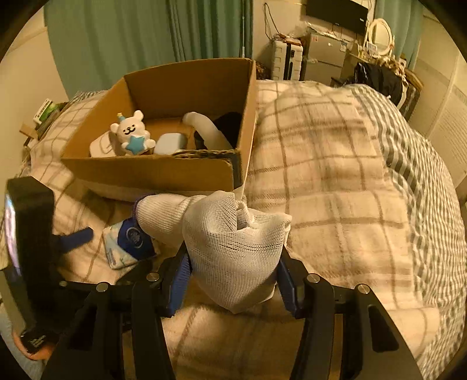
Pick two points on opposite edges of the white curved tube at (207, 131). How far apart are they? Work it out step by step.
Real span ≈ 2.1 cm
Edges: (201, 138), (215, 125)
Span in the image = √((215 − 201)² + (138 − 125)²) = 19 px
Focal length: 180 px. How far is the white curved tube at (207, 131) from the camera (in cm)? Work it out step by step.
Distance = focal length × real span ÷ span in the image = 180 × 2.1 ÷ 19 = 19.9 cm
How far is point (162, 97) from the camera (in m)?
0.256
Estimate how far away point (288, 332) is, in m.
0.093
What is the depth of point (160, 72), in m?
0.213
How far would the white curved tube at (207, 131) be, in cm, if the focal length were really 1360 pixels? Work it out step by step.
Distance = focal length × real span ÷ span in the image = 1360 × 2.1 ÷ 19 = 150.3 cm
